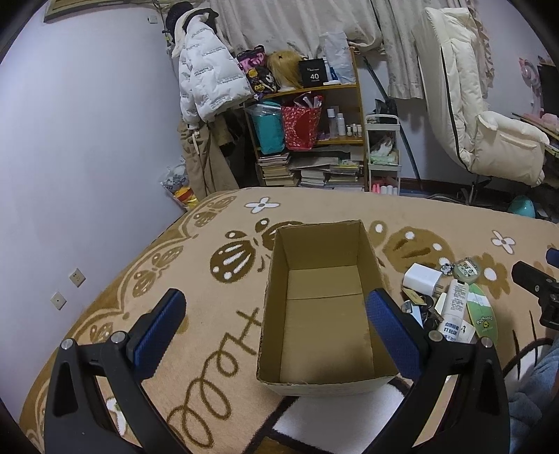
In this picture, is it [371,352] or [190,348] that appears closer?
[371,352]

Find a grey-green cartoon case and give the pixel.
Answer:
(466, 270)

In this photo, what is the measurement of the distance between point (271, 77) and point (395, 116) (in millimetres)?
728

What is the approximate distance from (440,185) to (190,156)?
5.605 feet

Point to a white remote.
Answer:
(454, 307)

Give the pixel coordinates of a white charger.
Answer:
[421,278]

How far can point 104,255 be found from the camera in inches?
38.25

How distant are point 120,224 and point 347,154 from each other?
1443mm

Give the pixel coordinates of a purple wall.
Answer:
(70, 139)

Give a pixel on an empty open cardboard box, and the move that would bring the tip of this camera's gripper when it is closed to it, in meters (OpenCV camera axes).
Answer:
[325, 314], offset (0.079, 0.104, 0.191)

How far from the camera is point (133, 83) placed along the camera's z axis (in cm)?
92.7

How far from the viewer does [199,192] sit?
4.368ft

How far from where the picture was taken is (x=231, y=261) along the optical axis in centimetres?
46.4

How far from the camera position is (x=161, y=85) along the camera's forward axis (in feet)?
3.65

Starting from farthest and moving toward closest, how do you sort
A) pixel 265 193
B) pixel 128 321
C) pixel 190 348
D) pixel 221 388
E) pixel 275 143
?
1. pixel 275 143
2. pixel 265 193
3. pixel 128 321
4. pixel 190 348
5. pixel 221 388

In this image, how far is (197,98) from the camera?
0.86m

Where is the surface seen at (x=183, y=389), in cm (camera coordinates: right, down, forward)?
(-14.5, 25.2, 24.3)

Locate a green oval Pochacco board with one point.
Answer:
(480, 311)

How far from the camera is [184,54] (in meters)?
0.78

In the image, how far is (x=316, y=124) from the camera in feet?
3.40

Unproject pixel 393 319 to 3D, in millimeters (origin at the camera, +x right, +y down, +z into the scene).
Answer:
(51, 40, 78)

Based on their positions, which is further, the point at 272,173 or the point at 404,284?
the point at 272,173

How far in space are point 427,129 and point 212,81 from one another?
1.28 metres
